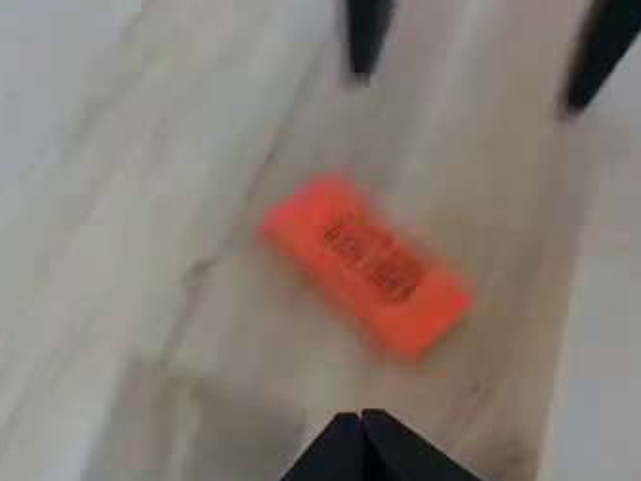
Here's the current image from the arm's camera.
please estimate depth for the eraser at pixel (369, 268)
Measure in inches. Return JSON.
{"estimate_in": 5.3}

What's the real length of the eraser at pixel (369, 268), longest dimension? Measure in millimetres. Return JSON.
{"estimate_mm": 48}

